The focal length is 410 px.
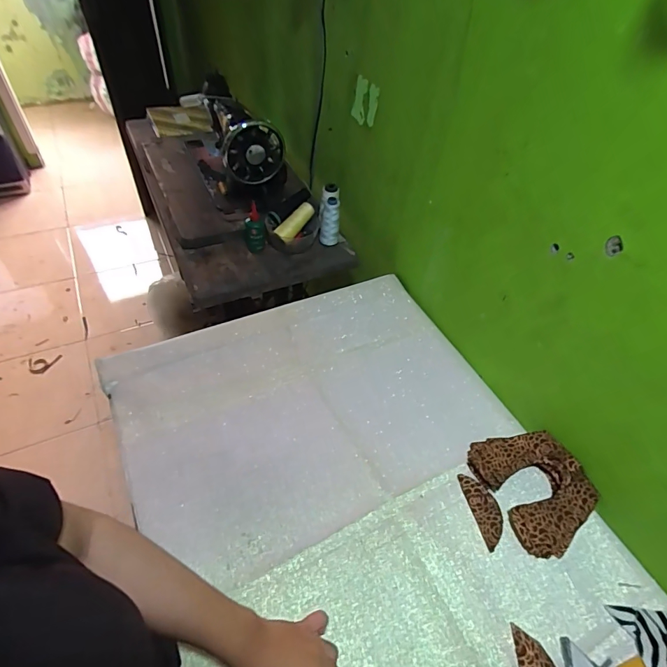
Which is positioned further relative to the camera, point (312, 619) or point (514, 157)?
point (514, 157)

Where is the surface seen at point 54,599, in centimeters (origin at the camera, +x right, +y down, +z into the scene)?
(-15.5, 14.8, 22.6)

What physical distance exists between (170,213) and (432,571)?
893 millimetres

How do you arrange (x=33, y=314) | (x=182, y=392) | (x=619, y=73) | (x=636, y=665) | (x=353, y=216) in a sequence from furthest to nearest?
1. (x=33, y=314)
2. (x=353, y=216)
3. (x=182, y=392)
4. (x=636, y=665)
5. (x=619, y=73)

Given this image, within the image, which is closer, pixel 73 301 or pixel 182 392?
pixel 182 392

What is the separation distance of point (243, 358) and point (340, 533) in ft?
1.10

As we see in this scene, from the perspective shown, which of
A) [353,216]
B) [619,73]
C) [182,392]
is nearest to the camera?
[619,73]

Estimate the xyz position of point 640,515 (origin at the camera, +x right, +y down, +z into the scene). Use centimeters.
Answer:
(41.6, 24.7, 55.4)

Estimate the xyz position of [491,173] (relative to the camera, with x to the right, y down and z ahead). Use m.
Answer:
(0.241, -0.244, 0.620)

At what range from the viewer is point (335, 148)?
1017 millimetres

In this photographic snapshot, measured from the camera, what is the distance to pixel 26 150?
208.3 cm

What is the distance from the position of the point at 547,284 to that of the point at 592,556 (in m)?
0.38

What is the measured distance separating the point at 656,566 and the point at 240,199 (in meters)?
1.04

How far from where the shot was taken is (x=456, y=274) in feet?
2.52

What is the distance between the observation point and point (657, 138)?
0.41m

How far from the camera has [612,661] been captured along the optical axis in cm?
49.2

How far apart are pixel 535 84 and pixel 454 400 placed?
1.579 ft

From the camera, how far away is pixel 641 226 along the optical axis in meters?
0.44

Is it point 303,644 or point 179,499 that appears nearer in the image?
point 303,644

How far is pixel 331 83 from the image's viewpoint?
910 millimetres

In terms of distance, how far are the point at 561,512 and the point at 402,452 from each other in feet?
0.77

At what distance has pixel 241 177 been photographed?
0.93 m

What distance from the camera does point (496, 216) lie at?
632 mm
